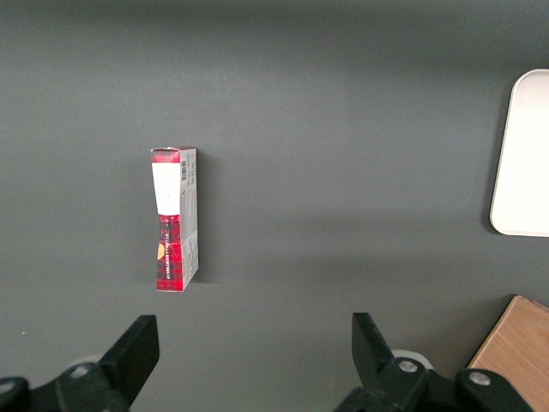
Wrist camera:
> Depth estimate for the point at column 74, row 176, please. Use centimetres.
52.4 cm
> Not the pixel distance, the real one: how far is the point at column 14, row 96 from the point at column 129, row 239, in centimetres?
27.1 cm
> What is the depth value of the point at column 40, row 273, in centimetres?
55.7 cm
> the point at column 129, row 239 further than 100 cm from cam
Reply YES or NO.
NO
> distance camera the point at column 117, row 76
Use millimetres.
495 mm
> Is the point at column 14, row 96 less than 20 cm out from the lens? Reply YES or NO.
NO
